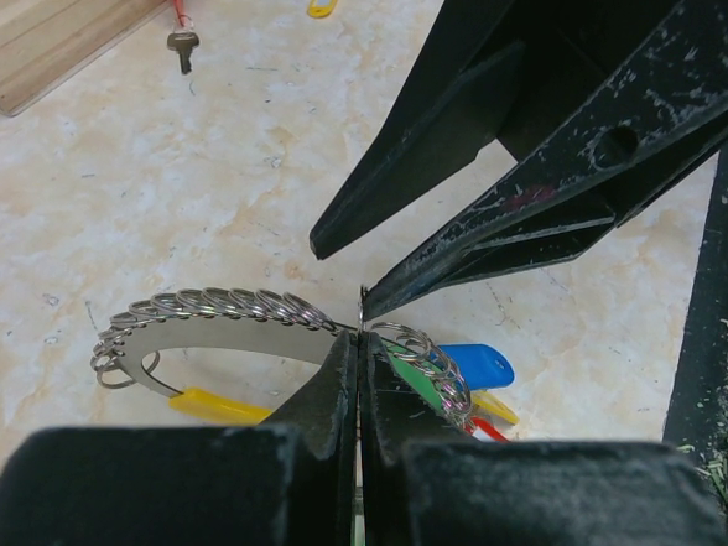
**In a camera coordinate system whose z axis points into the scene, would the blue-capped key at (484, 368) sit at a lower z than the yellow tag at (325, 9)?
A: no
B: yes**
B

**If you set aside whichever of the blue-capped key at (484, 368) and the yellow tag at (325, 9) is farther from the camera, is the blue-capped key at (484, 368) what remains?
A: no
B: yes**
B

**A bar sliding in from the right side of the image would reach which one last, the blue-capped key at (484, 368) or the yellow tag at (325, 9)?
A: the yellow tag
B: the blue-capped key**
A

**If the image is given a quarter turn counterclockwise, would the blue-capped key at (484, 368) end up below or above the yellow tag at (325, 9)?
A: above
B: below**
A

